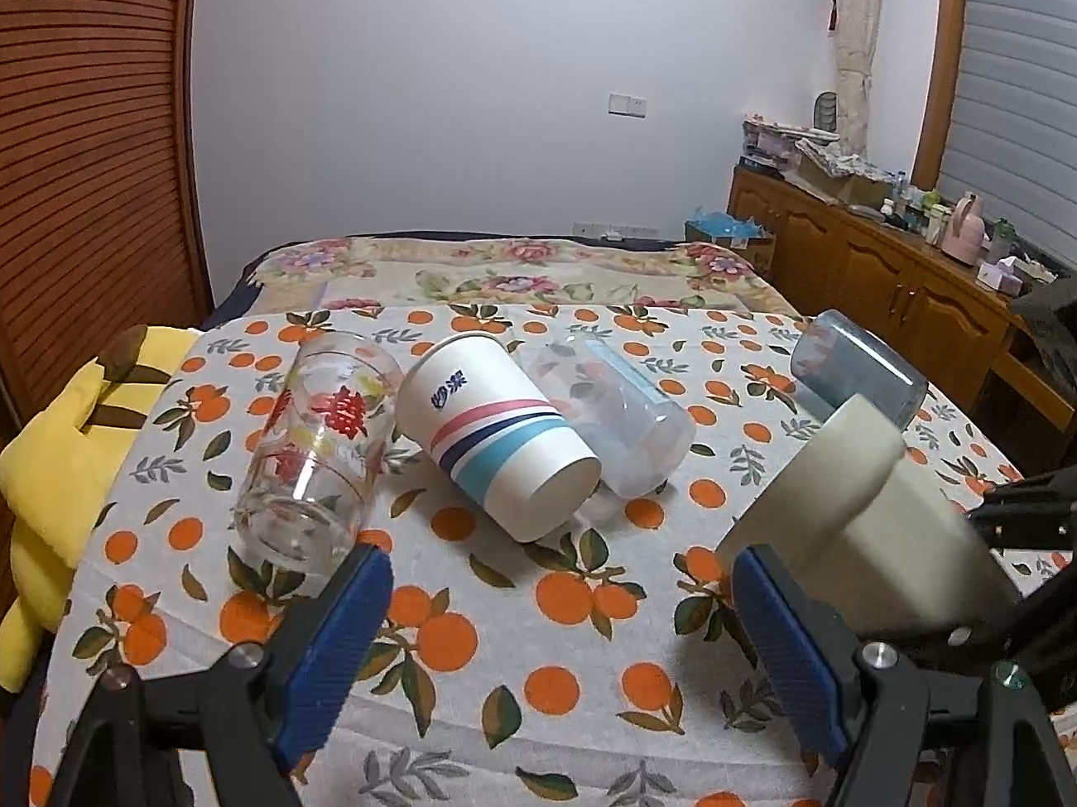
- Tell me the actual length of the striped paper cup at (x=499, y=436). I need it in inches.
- Probably 3.9in.
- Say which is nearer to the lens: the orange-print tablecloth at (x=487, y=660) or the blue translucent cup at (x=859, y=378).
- Going with the orange-print tablecloth.
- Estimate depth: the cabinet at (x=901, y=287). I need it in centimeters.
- Roughly 135.5cm.
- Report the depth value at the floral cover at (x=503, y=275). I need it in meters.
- The depth is 1.185m.
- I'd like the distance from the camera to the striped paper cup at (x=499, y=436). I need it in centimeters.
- 20.9cm, roughly.
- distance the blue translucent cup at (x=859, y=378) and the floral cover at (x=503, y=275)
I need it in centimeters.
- I get 98.5cm.
